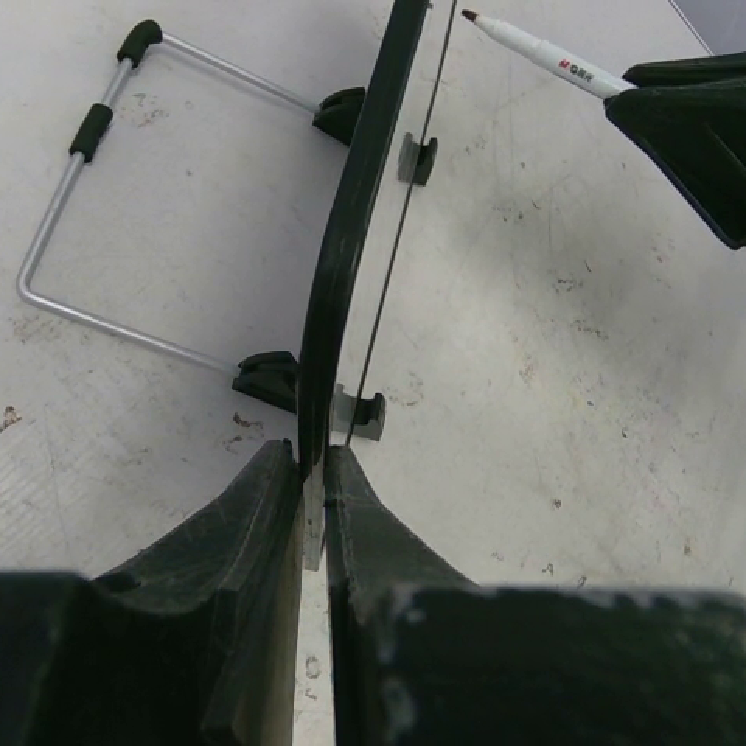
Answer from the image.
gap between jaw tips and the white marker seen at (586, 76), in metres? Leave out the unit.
0.220
